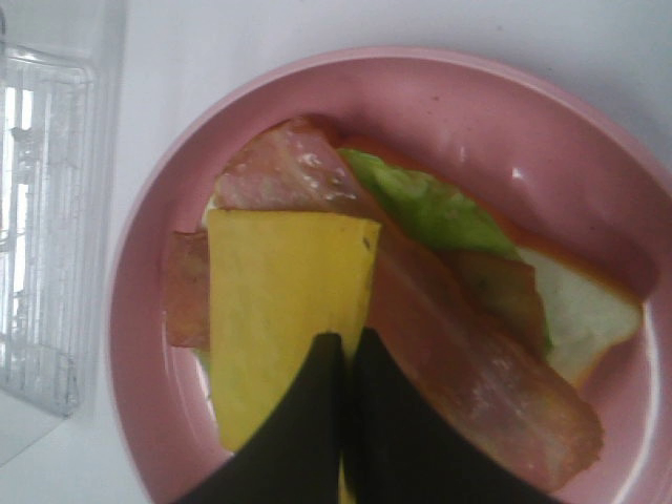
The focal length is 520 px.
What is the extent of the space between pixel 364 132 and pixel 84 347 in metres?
0.17

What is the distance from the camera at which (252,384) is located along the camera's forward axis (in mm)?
154

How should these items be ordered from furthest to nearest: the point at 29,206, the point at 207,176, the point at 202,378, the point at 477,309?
the point at 29,206
the point at 202,378
the point at 207,176
the point at 477,309

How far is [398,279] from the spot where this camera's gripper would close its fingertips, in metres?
0.04

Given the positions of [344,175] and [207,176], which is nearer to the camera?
[344,175]

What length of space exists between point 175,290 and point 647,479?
6.24 inches

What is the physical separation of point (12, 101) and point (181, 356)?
14.7 centimetres

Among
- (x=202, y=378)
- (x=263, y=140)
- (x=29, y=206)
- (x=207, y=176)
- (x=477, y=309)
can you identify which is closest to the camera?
(x=477, y=309)

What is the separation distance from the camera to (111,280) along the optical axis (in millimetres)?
196

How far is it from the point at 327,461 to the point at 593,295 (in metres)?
0.10

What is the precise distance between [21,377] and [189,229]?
0.15 m

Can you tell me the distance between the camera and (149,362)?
20.9 cm

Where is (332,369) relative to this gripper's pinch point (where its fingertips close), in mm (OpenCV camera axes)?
(-1, -6, -22)

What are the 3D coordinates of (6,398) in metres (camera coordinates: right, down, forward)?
(-0.173, 0.087, 0.279)

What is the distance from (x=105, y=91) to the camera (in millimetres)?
228

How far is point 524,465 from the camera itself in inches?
5.65

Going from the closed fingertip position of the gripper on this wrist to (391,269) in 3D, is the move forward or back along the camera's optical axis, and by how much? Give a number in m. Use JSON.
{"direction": "forward", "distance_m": 0.025}

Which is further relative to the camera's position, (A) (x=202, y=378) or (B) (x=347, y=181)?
(A) (x=202, y=378)

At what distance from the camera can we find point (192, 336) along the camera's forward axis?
0.19 meters

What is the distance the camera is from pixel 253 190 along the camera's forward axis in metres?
0.16

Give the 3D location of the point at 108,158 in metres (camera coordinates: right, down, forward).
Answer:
(-0.100, -0.033, 0.232)

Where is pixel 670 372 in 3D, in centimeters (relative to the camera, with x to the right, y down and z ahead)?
(9.3, 3.9, 14.7)

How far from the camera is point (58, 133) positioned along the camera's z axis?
0.24 metres

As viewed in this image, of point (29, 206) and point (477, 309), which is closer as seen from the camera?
point (477, 309)

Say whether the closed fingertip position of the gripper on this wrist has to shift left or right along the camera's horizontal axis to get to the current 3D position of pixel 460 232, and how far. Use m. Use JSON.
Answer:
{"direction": "right", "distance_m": 0.034}

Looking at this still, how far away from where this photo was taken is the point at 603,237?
0.498 feet
